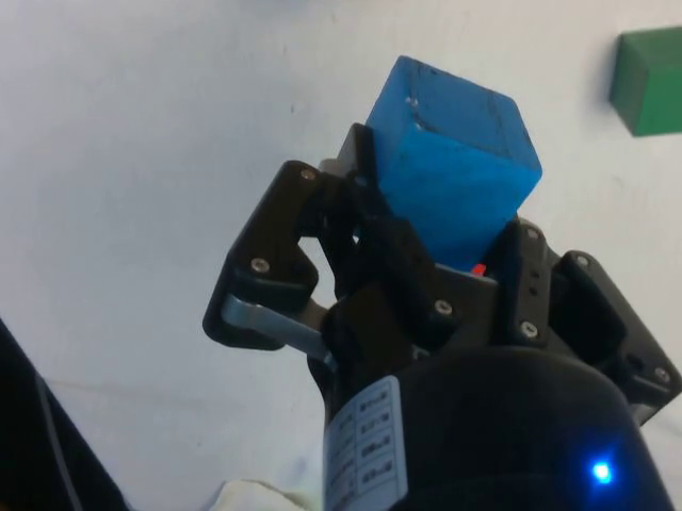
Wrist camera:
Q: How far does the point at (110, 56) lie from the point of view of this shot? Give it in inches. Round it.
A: Estimated at 17 in.
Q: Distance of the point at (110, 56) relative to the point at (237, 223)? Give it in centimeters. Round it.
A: Close to 16 cm.
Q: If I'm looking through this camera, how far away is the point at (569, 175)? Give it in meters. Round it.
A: It's 0.50 m away.
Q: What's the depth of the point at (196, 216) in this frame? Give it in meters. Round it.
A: The point at (196, 216) sits about 0.52 m away.
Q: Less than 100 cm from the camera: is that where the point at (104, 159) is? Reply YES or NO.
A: YES
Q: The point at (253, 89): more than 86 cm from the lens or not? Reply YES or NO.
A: NO
